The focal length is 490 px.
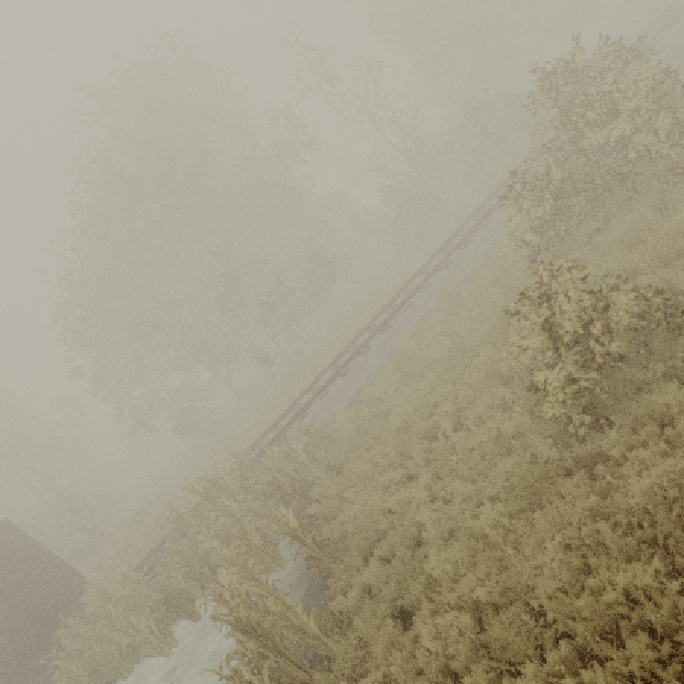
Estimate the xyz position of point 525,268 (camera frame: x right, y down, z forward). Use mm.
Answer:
(4574, -1810, 12696)

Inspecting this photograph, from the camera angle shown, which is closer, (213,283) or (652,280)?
(652,280)

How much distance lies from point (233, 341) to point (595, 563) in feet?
78.9

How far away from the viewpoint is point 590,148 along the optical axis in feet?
35.5

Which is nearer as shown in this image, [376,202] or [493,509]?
[493,509]

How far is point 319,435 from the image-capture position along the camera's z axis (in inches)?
581

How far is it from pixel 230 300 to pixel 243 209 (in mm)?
5660

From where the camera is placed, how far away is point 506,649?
5.44 metres

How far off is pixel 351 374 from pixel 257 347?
8169 millimetres

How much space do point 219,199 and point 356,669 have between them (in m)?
20.8

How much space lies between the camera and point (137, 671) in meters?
12.8

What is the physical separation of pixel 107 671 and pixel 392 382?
1118 centimetres

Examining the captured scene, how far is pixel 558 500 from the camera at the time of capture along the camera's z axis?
633 cm

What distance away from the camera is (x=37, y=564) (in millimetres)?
16208

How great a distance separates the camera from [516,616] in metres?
5.41

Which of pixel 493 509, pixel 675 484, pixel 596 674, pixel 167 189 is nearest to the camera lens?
pixel 596 674

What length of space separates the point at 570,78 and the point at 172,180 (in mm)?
16534

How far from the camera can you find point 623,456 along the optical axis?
21.1ft

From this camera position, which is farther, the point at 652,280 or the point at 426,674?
the point at 652,280

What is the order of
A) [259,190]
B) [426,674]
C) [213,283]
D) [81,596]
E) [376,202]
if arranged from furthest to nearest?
[376,202], [259,190], [213,283], [81,596], [426,674]

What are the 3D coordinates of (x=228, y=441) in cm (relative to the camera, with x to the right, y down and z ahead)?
(-585, 514, 2429)

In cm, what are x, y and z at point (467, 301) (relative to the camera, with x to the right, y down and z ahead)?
(361, -112, 1455)

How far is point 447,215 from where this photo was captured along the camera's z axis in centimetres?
2501
